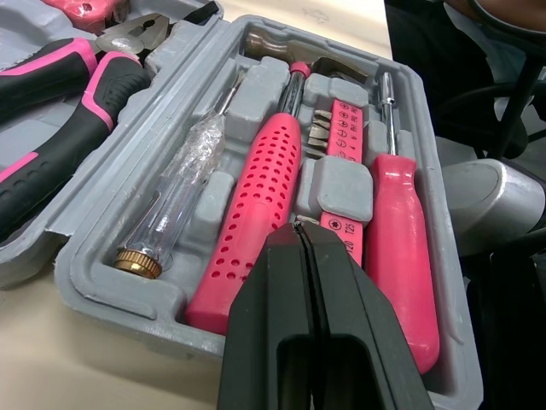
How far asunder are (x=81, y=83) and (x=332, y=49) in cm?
13.3

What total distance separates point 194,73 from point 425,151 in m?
0.111

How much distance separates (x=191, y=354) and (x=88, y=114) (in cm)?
9.2

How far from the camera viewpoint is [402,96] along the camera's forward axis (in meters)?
0.193

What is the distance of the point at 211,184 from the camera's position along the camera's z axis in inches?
4.72

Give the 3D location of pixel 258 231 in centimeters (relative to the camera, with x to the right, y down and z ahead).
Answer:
(-0.5, 0.9, 10.9)

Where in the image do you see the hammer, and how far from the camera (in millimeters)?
(256,231), 109 millimeters

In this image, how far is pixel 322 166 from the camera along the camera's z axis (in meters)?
0.131

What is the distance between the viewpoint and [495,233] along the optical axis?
259 millimetres

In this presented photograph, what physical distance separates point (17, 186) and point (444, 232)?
142mm

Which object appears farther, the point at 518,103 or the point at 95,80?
the point at 518,103

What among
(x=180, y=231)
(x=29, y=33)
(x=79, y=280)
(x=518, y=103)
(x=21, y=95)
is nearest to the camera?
(x=79, y=280)

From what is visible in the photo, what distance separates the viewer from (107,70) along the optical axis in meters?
0.136

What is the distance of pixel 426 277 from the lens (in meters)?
0.105

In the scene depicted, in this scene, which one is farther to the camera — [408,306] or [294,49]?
[294,49]

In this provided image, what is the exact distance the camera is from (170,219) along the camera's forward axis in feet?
0.351

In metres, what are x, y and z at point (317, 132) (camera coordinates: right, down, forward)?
(0.021, -0.033, 0.156)

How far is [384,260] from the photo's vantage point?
0.356 ft
